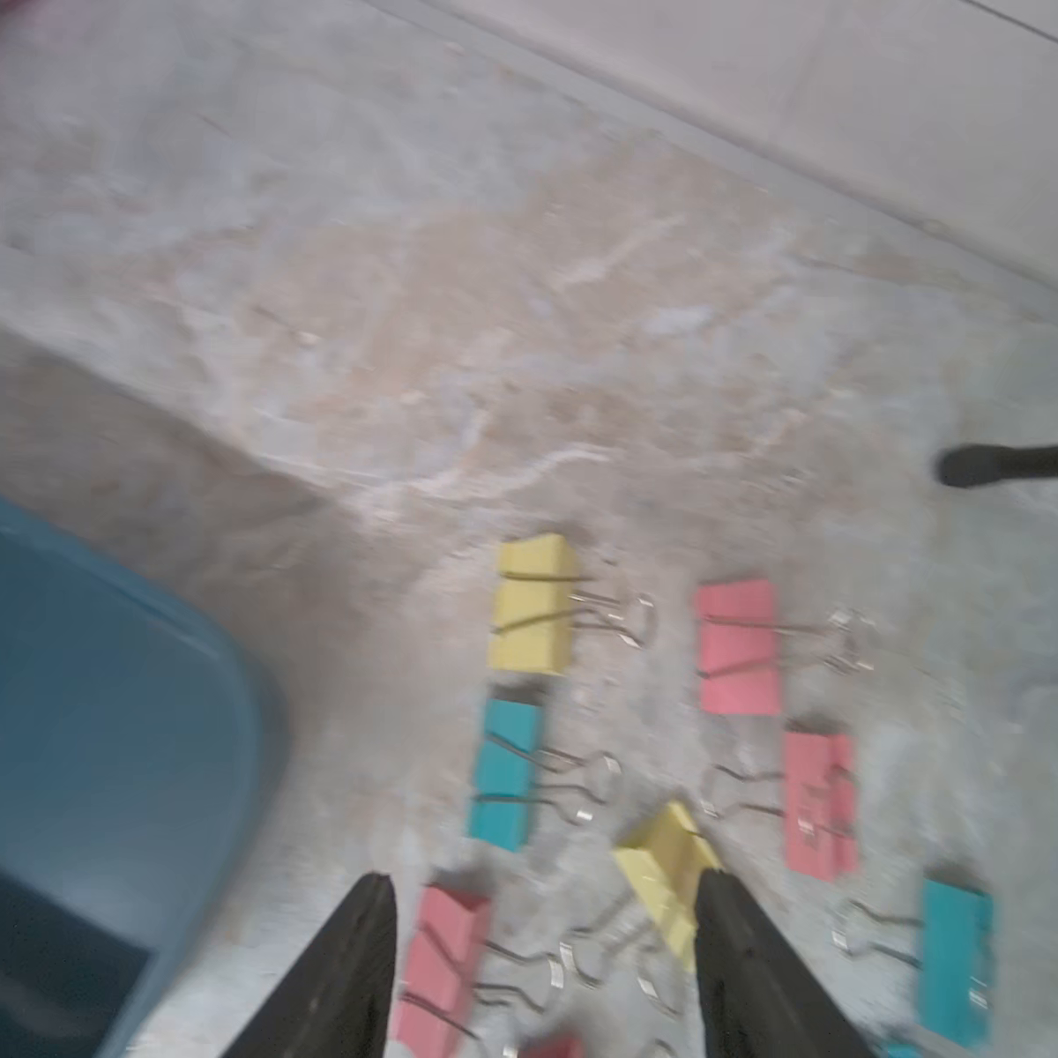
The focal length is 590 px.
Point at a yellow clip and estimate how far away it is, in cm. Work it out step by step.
Position in the image: (661, 853)
Opposite edges: (646, 908), (719, 863)
Size in pixels = √((719 - 646)² + (908 - 863)²) = 86 px
Real size ≈ 3.4 cm
Depth = focal length × real size / size in pixels = 590 × 3.4 / 86 = 23.3 cm
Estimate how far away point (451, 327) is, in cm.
28.1
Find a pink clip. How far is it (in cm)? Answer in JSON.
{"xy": [820, 843], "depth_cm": 22.9}
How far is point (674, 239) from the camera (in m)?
0.30
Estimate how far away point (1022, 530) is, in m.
0.28
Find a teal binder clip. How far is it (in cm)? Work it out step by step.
Position in the image: (514, 755)
Opposite edges: (475, 769), (613, 794)
Size in pixels = √((613 - 475)² + (794 - 769)²) = 140 px
Real size ≈ 5.9 cm
Depth = focal length × real size / size in pixels = 590 × 5.9 / 140 = 24.9 cm
